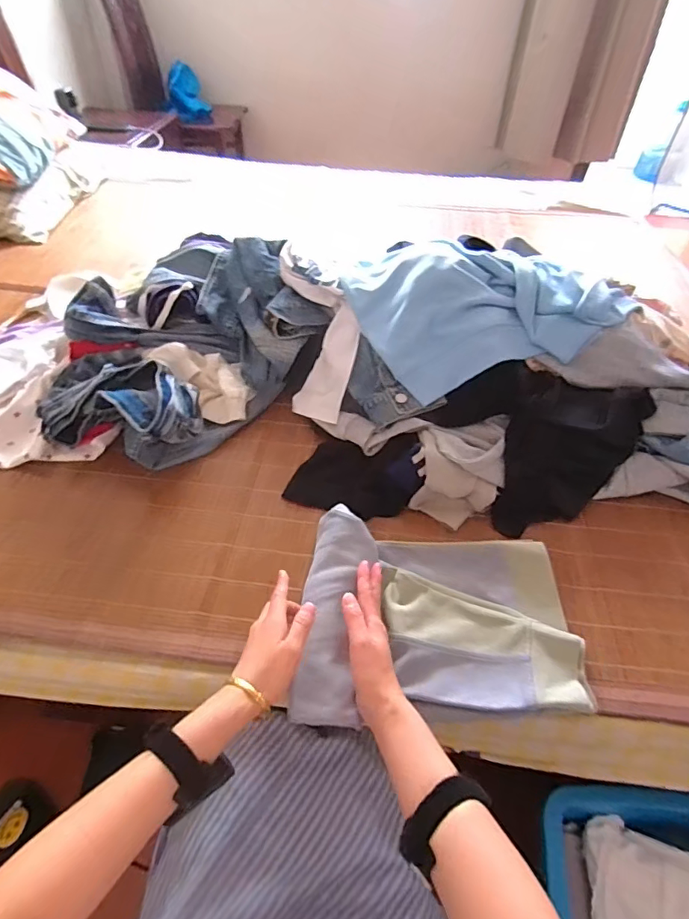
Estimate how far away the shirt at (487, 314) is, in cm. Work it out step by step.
Opposite edges: (385, 365), (624, 293)
Actual span ≈ 40.6 cm
Span in pixels = √((624 - 385)² + (365 - 293)²) = 250 px
Focal length ≈ 500 px
Distance = focal length × actual span / span in pixels = 500 × 40.6 / 250 = 81.2 cm
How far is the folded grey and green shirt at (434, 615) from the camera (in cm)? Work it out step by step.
Opposite edges: (288, 698), (594, 700)
Actual span ≈ 34.8 cm
Span in pixels = √((594 - 288)² + (700 - 698)²) = 306 px
Distance = focal length × actual span / span in pixels = 500 × 34.8 / 306 = 56.9 cm
